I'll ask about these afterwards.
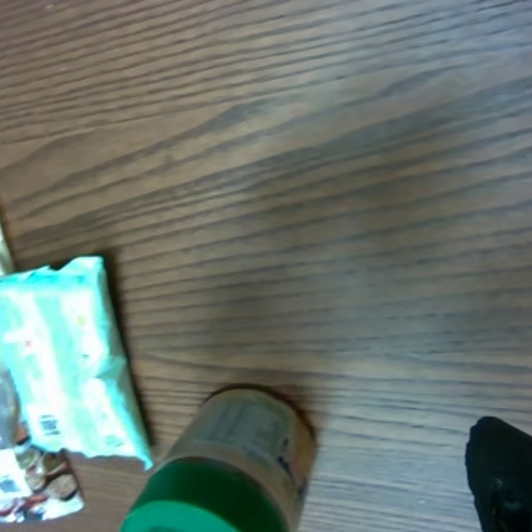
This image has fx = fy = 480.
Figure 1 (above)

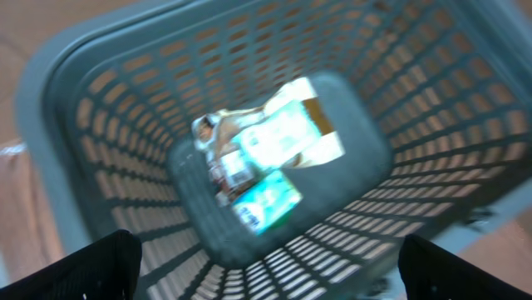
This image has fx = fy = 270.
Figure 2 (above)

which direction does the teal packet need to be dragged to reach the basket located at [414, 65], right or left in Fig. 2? Right
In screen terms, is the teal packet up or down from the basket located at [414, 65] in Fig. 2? Down
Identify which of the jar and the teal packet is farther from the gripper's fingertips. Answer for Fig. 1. The teal packet
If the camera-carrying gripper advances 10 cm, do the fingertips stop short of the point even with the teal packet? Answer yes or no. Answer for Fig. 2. Yes
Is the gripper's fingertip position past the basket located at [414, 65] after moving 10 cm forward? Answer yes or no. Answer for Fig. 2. No
